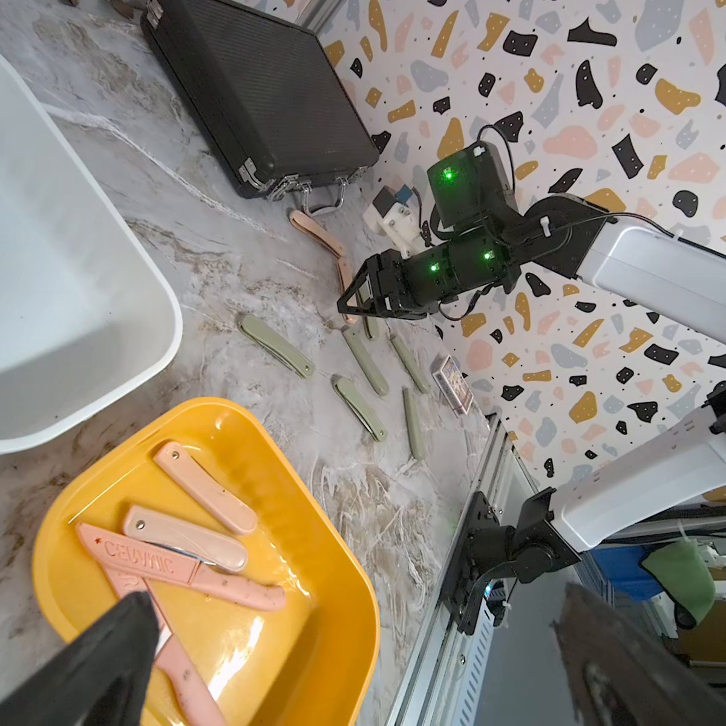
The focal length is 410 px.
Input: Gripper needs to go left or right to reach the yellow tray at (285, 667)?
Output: For the yellow tray at (285, 667), it's left.
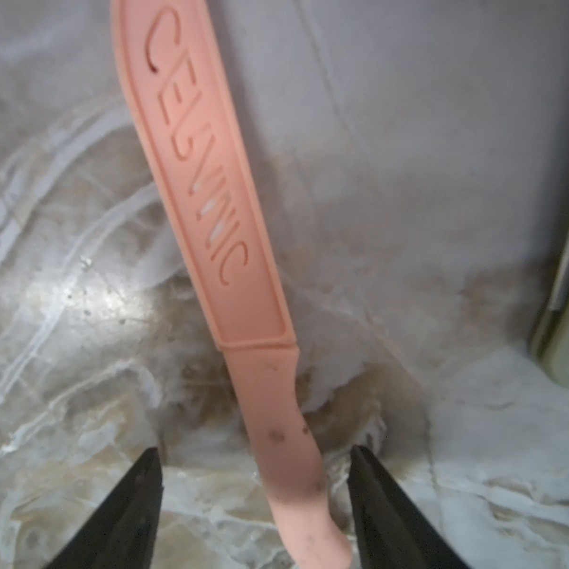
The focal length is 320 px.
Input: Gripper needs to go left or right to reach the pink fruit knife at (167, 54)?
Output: For the pink fruit knife at (167, 54), it's left.
